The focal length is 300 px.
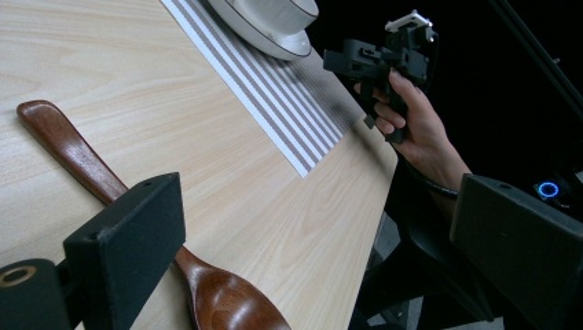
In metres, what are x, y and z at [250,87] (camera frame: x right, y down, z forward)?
(-0.042, -0.080, 0.307)

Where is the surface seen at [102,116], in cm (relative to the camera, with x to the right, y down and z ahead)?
(-11.0, -2.8, 17.2)

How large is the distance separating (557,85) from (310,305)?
1.219 meters

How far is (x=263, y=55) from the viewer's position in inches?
14.53

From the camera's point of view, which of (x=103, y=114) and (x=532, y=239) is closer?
(x=532, y=239)

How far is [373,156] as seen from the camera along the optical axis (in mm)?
447

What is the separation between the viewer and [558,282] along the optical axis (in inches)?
2.62

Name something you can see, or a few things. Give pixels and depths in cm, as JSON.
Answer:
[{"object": "striped mat", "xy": [275, 88], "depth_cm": 34.4}]

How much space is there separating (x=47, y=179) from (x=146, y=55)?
12.7 centimetres

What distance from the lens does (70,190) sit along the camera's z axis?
0.457ft

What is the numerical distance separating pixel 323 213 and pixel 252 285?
122mm

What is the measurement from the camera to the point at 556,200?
1100 millimetres

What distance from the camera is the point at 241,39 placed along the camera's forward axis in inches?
13.82

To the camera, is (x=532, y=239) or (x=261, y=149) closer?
(x=532, y=239)

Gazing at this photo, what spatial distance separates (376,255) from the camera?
156.0cm

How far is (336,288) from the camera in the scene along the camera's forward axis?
0.230 meters

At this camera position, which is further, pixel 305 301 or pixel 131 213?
pixel 305 301

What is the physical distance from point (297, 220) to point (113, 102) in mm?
154
